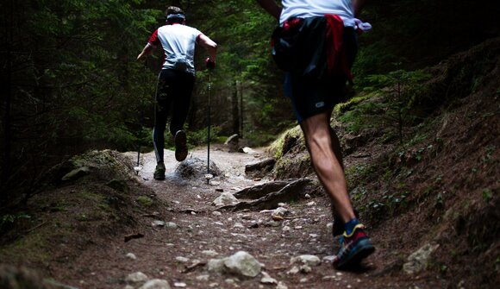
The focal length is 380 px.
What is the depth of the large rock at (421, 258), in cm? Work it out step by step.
Endpoints: (407, 273), (437, 243)
True span ≈ 25.2 cm
Span in the image = sqrt((437 - 407)^2 + (273 - 243)^2) = 42 px
Depth = focal length * true span / span in the image = 380 * 25.2 / 42 = 228.0 cm
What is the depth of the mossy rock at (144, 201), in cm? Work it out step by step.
Endpoints: (137, 198), (152, 204)
True span ≈ 18.1 cm
Span in the image = sqrt((152 - 137)^2 + (204 - 198)^2) = 16 px
Depth = focal length * true span / span in the image = 380 * 18.1 / 16 = 429.9 cm
